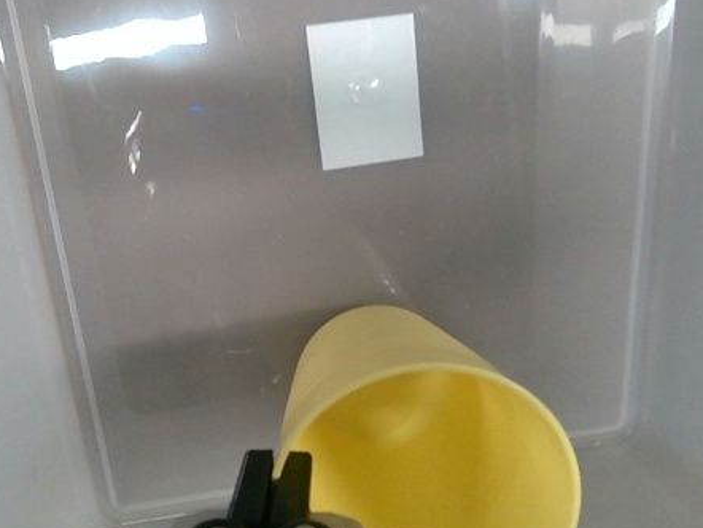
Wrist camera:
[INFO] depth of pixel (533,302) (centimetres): 23.7
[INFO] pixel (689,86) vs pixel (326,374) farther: pixel (689,86)
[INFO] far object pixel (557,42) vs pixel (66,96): pixel (557,42)
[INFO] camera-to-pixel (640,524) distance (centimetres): 21.1
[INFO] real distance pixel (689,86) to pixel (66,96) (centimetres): 20.9
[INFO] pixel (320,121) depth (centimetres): 20.2
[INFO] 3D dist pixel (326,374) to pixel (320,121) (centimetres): 8.7
